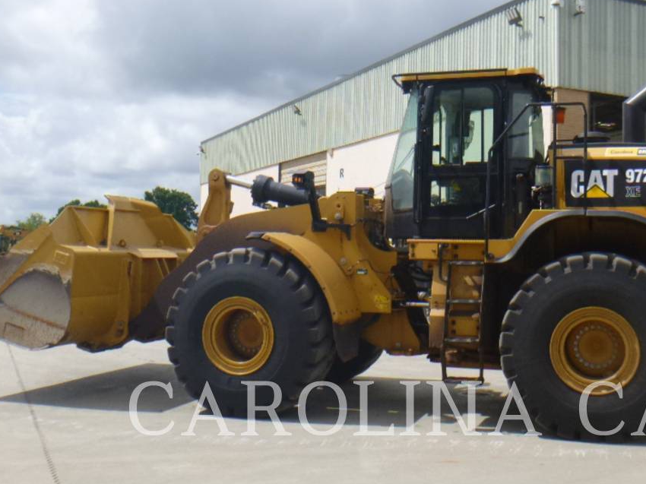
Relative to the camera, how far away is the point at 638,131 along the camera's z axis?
7.29m

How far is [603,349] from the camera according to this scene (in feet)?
20.7

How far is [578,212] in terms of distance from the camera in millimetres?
6418

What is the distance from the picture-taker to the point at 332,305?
7144 millimetres

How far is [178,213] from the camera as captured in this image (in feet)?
176

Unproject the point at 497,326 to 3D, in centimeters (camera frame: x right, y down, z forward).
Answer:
(139, 67, 680)

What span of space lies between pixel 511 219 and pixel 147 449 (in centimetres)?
326

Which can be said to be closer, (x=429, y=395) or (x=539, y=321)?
(x=539, y=321)

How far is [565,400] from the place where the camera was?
6261mm

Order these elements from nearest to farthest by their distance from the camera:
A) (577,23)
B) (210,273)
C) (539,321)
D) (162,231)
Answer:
(539,321)
(210,273)
(162,231)
(577,23)

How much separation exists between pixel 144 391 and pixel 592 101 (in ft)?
47.7

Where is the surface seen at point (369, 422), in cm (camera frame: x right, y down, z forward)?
(40, 150, 724)

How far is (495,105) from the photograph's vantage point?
7017 mm

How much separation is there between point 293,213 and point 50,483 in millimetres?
3256

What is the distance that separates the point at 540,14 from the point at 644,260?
1340cm

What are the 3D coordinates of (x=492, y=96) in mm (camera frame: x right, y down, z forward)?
(1409, -1217, 7035)

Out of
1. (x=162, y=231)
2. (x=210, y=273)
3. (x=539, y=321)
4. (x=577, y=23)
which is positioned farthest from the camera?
(x=577, y=23)

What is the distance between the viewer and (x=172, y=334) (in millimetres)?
7524

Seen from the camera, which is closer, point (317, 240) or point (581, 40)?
point (317, 240)

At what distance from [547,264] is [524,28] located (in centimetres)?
1390

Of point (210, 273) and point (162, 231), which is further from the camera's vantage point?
point (162, 231)

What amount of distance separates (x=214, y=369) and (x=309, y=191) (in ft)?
5.71

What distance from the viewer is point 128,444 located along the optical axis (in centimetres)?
651
